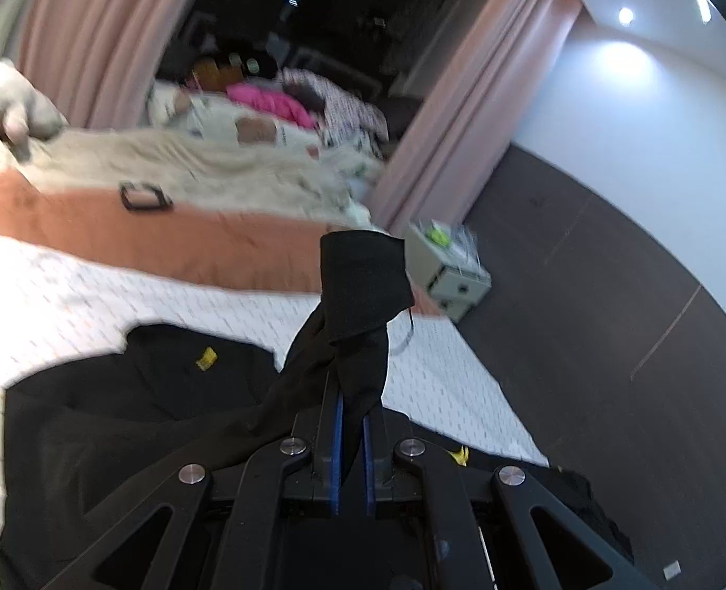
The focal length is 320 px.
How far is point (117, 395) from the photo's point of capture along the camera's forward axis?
30.0 centimetres

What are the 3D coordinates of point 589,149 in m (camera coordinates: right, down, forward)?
(1.173, -0.746, 1.234)

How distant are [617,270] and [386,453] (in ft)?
5.060

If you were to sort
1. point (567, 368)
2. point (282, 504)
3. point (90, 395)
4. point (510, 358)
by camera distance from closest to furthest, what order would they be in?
point (282, 504) → point (90, 395) → point (567, 368) → point (510, 358)

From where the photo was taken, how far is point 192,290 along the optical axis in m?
0.508

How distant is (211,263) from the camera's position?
52.8 cm

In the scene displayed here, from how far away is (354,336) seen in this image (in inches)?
4.37

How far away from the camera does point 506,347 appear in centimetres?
150.6

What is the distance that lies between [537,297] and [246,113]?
1.560 m

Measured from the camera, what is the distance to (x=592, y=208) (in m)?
1.229

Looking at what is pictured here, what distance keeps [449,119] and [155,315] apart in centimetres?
144.2

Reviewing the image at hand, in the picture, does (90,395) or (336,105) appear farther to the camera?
(336,105)

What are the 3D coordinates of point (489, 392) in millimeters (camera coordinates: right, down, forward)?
(319, 243, 742)

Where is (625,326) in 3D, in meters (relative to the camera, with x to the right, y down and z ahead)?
(1.138, 0.126, 1.054)

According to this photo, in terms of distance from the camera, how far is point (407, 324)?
0.789 meters

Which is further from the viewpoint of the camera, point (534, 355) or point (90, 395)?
point (534, 355)

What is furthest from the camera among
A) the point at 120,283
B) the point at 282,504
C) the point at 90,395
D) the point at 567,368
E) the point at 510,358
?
the point at 510,358

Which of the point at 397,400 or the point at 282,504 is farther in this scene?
the point at 397,400

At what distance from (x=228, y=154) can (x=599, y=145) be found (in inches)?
66.62

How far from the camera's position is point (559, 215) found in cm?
137.0

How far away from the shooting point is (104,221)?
1.409ft

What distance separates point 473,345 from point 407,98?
4.891 ft

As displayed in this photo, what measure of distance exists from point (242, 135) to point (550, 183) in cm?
148.3
